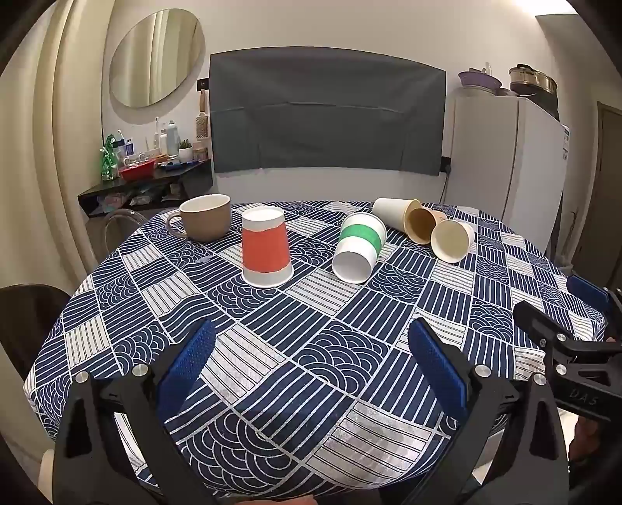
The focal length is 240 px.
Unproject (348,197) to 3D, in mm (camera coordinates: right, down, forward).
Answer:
(187, -277, 1155)

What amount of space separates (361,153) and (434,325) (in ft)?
3.235

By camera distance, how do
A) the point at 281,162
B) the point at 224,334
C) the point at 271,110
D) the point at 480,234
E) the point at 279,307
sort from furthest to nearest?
the point at 281,162 > the point at 271,110 > the point at 480,234 > the point at 279,307 > the point at 224,334

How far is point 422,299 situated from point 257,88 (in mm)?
1061

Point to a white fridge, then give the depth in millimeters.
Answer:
[505,163], 689 millimeters

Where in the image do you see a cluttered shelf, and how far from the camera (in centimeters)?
[148,175], 79.9 centimeters

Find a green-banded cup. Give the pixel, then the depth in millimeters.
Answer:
(360, 247), 297 millimeters

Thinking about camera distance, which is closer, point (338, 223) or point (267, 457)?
point (267, 457)

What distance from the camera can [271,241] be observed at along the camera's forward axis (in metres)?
0.288

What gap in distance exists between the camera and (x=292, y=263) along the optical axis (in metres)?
0.361

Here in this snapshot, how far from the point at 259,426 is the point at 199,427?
50 mm

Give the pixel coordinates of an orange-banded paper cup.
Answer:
[266,249]

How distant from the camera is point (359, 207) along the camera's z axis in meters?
0.593

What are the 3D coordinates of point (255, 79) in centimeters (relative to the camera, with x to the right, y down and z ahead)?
(-24.4, -77.9, 85.1)

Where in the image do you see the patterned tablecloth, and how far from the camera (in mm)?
[311, 350], 224 mm

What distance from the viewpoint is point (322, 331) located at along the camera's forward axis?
246 mm

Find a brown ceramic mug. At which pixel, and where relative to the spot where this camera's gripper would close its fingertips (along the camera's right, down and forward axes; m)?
(206, 222), offset (-0.179, -0.089, 0.256)

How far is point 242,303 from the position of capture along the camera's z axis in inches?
11.03

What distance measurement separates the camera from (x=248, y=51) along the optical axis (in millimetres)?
772

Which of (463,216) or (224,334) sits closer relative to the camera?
(224,334)

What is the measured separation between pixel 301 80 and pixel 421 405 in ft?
3.792

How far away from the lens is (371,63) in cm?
83.0

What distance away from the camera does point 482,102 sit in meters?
0.726
